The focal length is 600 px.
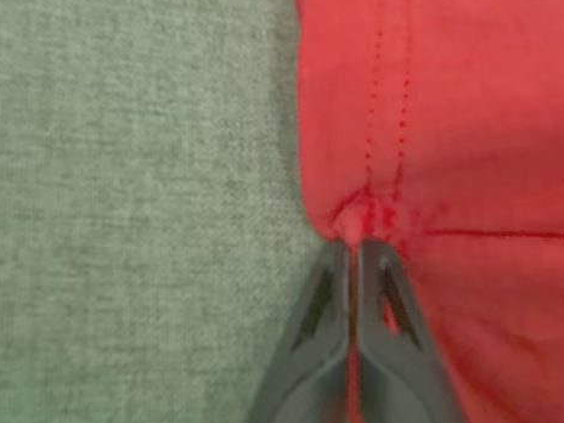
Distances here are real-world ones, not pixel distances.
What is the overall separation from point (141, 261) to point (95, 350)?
15mm

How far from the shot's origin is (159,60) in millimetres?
108

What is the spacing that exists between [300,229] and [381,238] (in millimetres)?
14

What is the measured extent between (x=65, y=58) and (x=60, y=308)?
42 mm

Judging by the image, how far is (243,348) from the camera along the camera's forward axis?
0.10m

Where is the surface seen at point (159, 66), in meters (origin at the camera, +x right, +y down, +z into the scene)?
(-0.021, -0.025, 0.107)

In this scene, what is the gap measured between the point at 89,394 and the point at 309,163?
5.3 centimetres

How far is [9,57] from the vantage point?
0.10 metres

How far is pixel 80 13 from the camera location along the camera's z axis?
0.351ft

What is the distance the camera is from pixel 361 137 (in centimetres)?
10.8

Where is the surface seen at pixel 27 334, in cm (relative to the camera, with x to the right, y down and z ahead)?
(-3.6, 1.8, 8.8)

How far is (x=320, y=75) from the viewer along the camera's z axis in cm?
11.2

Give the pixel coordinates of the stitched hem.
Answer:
(385,23)

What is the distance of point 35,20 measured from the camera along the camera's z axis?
4.12 inches

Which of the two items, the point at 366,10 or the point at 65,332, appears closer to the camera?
the point at 65,332

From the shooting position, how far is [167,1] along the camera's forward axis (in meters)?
0.11
